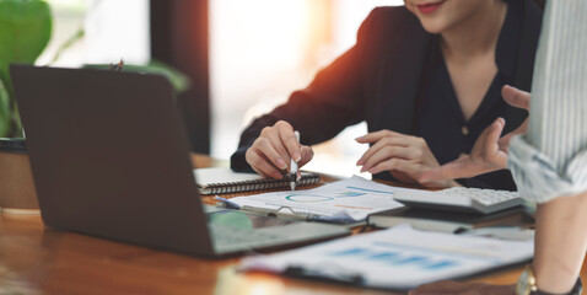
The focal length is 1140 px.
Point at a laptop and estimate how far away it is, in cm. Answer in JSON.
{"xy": [130, 166], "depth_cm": 128.9}
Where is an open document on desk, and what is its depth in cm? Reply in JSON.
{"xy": [394, 257], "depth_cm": 119.3}
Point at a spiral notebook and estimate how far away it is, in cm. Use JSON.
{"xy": [243, 181], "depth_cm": 177.2}
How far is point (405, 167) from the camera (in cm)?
191.4
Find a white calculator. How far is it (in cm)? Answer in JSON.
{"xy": [461, 199], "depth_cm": 141.4}
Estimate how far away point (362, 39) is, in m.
2.430
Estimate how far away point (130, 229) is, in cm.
132.5
